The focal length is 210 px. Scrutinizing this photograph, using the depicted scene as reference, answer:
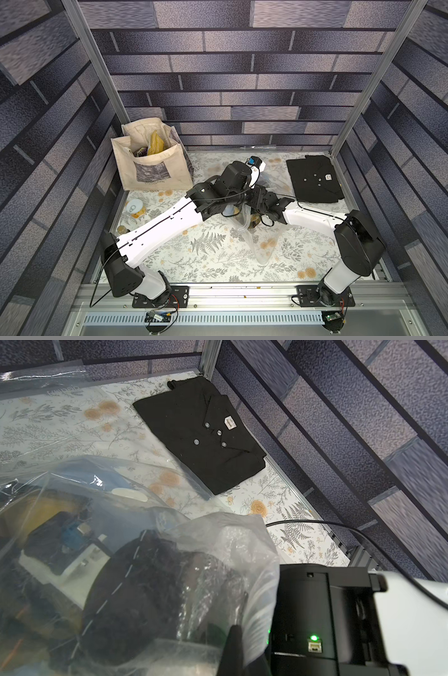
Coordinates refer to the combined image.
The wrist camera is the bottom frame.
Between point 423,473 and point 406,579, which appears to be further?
point 423,473

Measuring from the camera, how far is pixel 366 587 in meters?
0.119

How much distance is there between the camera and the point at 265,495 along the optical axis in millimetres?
550

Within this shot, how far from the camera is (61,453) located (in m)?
0.409

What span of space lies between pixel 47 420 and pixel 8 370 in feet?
0.339

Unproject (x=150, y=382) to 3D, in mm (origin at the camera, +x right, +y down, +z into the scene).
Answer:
(-188, -305, 572)

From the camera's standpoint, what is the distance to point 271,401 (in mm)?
614

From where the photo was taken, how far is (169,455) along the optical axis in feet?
1.617

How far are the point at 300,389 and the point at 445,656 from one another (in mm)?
575

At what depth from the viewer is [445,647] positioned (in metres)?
0.098

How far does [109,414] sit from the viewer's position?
483 millimetres

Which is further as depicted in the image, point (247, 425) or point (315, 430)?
point (247, 425)

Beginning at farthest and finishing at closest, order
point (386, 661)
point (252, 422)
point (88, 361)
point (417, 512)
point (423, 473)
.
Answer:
point (252, 422)
point (88, 361)
point (417, 512)
point (423, 473)
point (386, 661)

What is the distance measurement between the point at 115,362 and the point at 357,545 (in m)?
0.785

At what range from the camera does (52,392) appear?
1.493 feet

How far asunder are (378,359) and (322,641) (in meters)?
0.520

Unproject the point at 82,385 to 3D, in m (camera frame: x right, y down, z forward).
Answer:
(-0.303, -0.247, 0.489)

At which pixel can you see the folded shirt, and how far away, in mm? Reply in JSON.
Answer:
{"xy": [204, 433], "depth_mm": 549}
